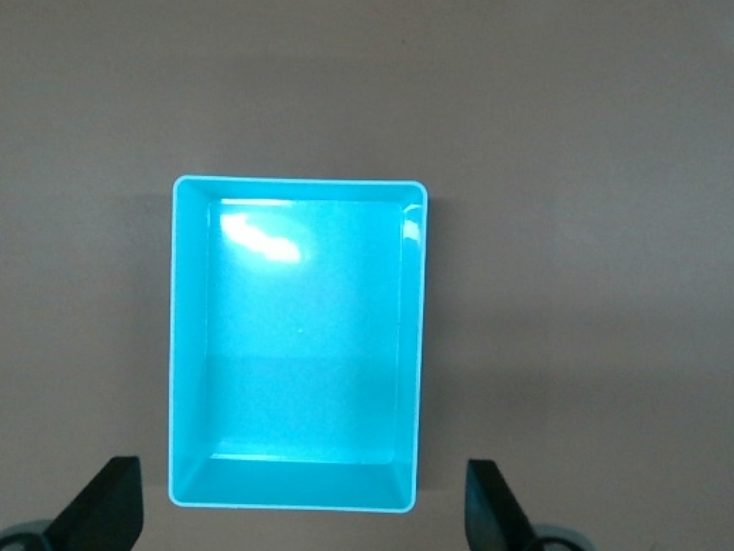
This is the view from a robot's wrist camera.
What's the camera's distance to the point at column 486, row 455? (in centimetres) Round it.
64
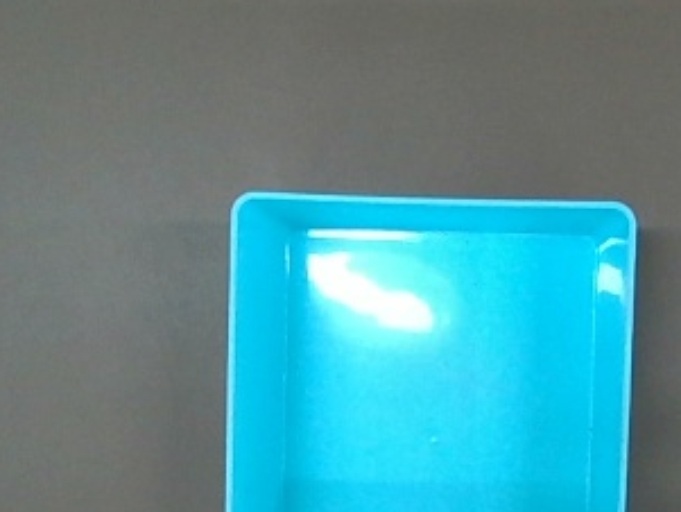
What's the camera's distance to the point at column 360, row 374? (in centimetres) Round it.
63
